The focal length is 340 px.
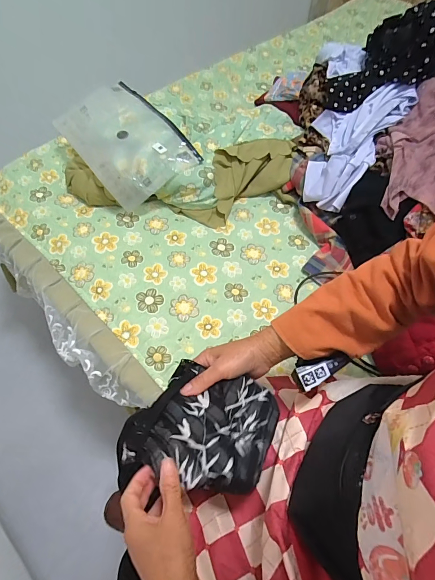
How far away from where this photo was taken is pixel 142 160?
73.8 cm

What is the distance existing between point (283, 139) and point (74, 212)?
543 millimetres

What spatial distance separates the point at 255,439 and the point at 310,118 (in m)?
0.756

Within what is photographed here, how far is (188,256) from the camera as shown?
0.719m

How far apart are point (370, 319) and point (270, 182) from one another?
53.2cm

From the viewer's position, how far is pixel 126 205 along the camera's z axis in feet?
2.494

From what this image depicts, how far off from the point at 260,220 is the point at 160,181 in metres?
0.244

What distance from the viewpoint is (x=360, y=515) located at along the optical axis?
262 millimetres

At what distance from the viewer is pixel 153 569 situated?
29.2cm

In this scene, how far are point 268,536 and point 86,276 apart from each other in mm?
538

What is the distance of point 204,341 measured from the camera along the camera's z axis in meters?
0.609

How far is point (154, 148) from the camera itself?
2.464 ft

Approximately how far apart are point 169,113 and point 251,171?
0.248 m

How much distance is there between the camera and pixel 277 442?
438 millimetres

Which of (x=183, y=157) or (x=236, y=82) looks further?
(x=236, y=82)

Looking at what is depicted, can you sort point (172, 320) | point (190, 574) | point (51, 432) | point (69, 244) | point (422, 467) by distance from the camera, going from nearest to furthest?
point (422, 467), point (190, 574), point (172, 320), point (69, 244), point (51, 432)

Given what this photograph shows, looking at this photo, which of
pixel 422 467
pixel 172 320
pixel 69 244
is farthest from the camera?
pixel 69 244

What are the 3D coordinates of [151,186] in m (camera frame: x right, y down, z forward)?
(-0.145, -0.229, 0.744)

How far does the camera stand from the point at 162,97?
3.527 feet

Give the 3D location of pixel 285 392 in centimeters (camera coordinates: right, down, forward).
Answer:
(9.8, 14.8, 48.8)

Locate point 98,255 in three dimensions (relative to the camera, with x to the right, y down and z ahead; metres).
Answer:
(-0.252, -0.073, 0.711)

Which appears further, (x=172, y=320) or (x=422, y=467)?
(x=172, y=320)

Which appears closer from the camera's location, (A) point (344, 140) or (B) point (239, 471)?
(B) point (239, 471)
